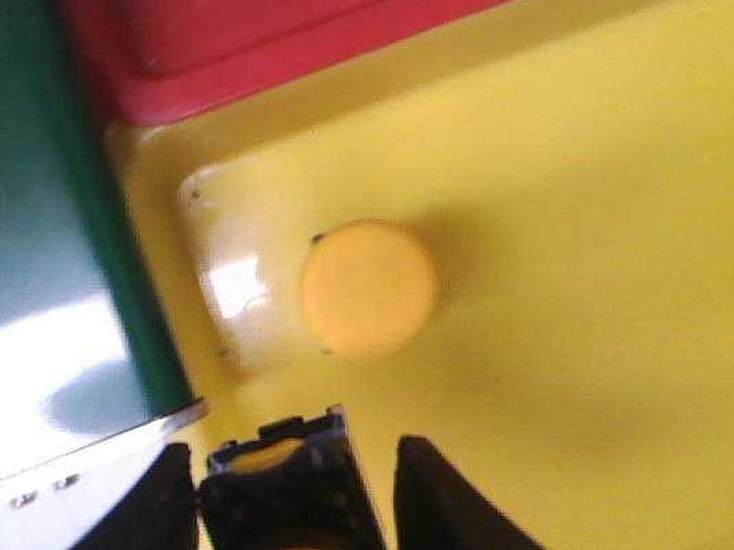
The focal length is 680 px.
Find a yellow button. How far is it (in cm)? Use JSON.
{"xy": [369, 289], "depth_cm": 18.5}
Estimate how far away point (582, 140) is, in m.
0.257
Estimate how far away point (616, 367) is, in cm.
26.2
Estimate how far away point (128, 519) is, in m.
0.087
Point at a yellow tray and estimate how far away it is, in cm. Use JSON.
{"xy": [549, 135], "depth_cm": 25.6}
